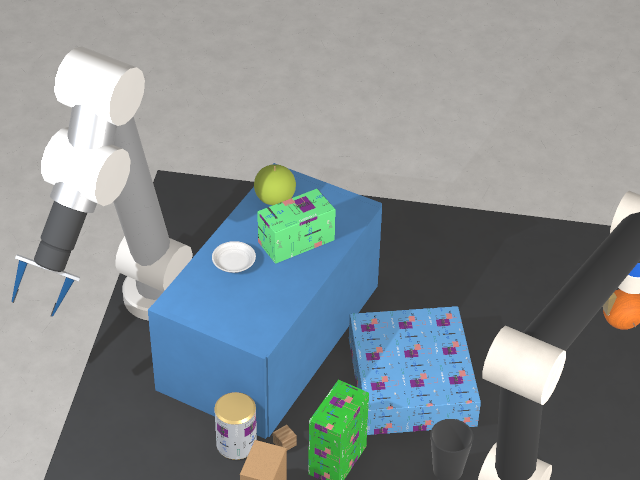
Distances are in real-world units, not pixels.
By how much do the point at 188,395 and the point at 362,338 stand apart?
0.35 m

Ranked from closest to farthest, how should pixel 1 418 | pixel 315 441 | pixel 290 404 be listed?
1. pixel 315 441
2. pixel 290 404
3. pixel 1 418

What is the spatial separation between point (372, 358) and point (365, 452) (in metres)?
0.18

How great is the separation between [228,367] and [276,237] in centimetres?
25.3

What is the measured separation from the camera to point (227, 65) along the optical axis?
5123 mm

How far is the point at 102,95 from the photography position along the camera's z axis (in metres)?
2.52

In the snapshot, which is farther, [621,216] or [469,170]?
[469,170]

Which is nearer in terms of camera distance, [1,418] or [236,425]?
[236,425]

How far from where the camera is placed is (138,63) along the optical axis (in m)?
5.12

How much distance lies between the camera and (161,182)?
10.884 feet

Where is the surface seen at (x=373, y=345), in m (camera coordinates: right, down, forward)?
(0.101, 0.200, 2.890)

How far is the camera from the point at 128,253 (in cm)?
295.9

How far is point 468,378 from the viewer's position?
9.299 ft

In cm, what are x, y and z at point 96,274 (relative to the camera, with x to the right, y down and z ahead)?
(-64.7, 10.0, 441.3)

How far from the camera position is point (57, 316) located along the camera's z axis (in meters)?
4.29

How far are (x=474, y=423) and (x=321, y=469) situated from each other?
312mm

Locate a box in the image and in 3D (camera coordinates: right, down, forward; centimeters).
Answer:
[296,225], at (-4.3, -2.7, 279.1)

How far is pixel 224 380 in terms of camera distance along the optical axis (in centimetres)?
276.2
